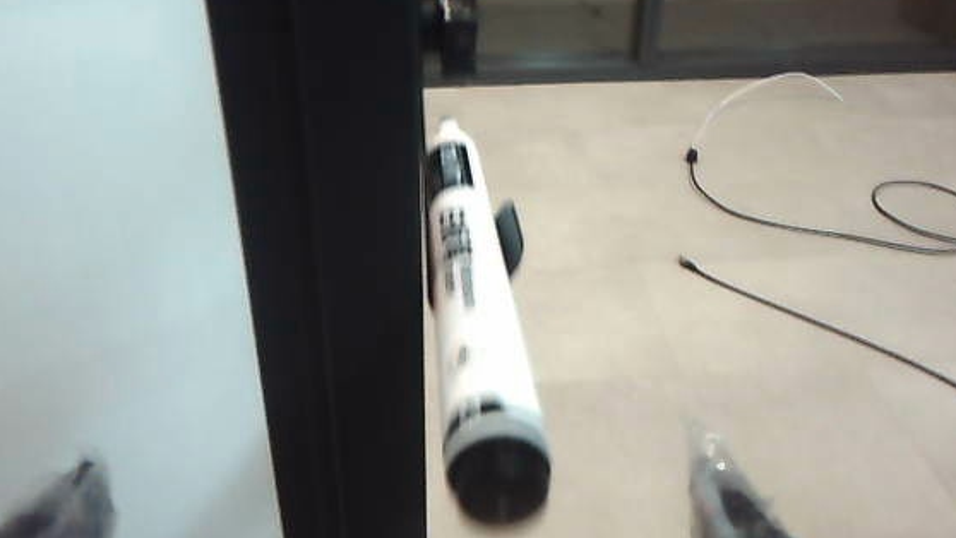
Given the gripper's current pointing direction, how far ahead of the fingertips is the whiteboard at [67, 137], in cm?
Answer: 6.4 cm
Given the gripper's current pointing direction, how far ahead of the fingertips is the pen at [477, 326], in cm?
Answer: 3.7 cm
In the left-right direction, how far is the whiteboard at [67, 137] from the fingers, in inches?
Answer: left 2.7 in
